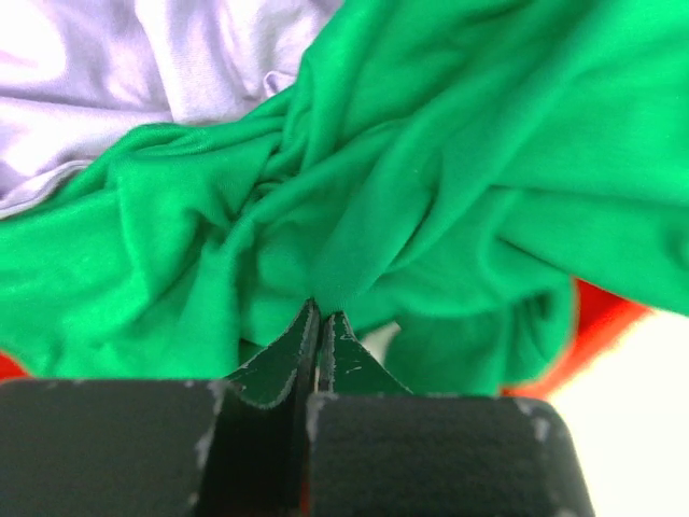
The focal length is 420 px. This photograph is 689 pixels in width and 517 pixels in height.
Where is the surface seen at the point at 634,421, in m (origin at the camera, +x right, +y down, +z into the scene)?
(0.199, 0.109, 0.283)

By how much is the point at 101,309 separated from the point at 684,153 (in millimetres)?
204

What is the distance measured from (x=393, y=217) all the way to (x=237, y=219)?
2.30 inches

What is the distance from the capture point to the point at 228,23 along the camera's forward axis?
0.15m

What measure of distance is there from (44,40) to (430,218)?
13.8cm

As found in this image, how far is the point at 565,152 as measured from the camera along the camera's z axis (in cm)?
13.4

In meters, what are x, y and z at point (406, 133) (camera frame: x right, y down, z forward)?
(0.021, -0.042, 0.139)

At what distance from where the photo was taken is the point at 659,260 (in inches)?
6.19

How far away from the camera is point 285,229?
15.6 centimetres

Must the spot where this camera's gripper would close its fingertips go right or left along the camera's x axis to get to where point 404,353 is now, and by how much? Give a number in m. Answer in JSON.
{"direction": "right", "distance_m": 0.035}

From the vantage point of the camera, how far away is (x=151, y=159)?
5.40 inches

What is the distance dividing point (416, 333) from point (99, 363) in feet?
0.46

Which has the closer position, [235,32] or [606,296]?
[235,32]

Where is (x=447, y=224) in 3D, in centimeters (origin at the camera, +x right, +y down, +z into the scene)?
(3.5, -1.2, 14.3)

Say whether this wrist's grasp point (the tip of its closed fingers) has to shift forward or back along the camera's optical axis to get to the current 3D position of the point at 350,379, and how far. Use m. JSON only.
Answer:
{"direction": "back", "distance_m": 0.067}

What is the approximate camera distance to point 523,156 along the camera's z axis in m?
0.14

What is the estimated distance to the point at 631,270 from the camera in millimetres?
160

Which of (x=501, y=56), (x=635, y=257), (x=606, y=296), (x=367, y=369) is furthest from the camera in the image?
(x=606, y=296)

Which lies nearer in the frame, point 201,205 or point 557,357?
point 201,205

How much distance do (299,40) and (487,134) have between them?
8.3cm

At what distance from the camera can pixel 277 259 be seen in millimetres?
154

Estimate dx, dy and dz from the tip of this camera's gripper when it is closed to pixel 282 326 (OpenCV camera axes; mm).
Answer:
(-17, 7, 12)

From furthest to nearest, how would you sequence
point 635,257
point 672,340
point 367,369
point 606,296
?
point 672,340
point 606,296
point 635,257
point 367,369

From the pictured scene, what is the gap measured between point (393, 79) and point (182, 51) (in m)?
0.08

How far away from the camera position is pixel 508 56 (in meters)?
0.14

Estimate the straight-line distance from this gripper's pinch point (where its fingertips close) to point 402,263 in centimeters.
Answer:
3.2

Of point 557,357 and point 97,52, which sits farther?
point 557,357
